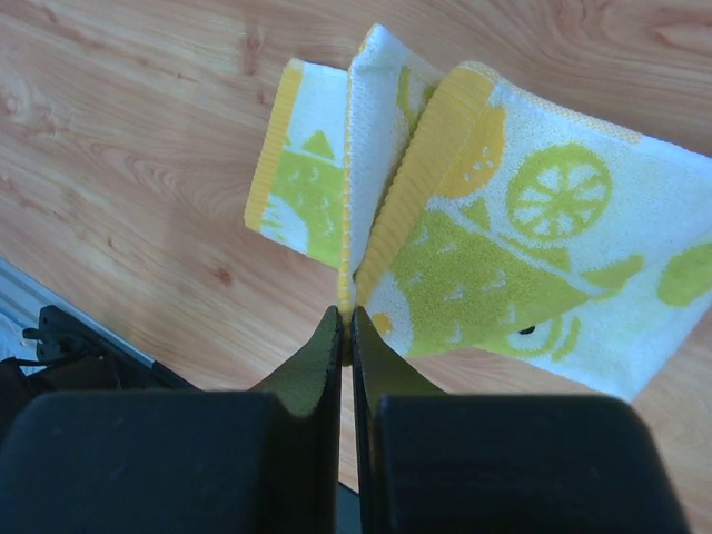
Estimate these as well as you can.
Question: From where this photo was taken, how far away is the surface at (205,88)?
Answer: 32.1 cm.

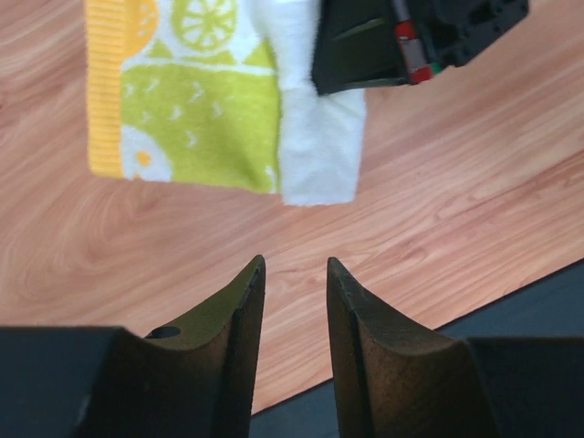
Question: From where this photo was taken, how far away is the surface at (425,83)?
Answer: 21.1 cm.

